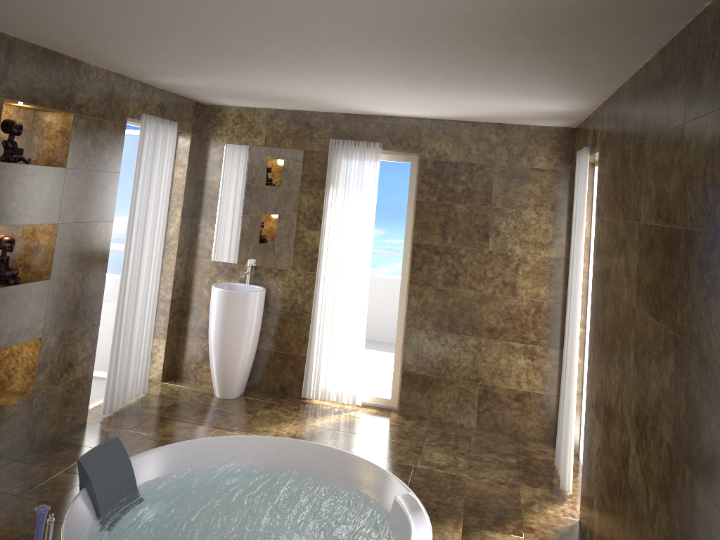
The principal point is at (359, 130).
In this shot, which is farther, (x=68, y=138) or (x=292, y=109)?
(x=292, y=109)

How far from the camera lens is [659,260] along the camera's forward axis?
7.54 ft

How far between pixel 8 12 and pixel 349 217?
3171 mm

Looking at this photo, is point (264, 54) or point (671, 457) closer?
point (671, 457)

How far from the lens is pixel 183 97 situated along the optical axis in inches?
211

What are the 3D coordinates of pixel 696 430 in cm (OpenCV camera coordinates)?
(99, 88, 179)

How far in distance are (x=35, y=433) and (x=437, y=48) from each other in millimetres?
3481

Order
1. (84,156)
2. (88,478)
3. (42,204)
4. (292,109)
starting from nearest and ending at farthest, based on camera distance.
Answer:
(88,478)
(42,204)
(84,156)
(292,109)

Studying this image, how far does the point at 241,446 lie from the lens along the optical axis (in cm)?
380

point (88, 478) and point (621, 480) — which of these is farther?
point (88, 478)

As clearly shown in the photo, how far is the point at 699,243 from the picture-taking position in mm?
1874

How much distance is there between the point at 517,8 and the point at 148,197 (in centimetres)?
362

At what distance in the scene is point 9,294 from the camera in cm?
355

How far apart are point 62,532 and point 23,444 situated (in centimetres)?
135

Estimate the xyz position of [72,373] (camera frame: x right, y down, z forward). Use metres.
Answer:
(-1.96, 1.66, 4.14)

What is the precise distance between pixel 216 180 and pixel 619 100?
366cm

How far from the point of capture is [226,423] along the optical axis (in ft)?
14.9

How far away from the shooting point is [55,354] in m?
3.97

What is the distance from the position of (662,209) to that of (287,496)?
2590 mm

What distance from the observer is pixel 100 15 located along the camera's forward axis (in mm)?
2803

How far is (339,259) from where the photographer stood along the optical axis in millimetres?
5285

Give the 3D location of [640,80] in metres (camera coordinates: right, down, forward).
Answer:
(1.30, -0.23, 2.82)

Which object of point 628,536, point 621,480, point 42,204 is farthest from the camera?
point 42,204
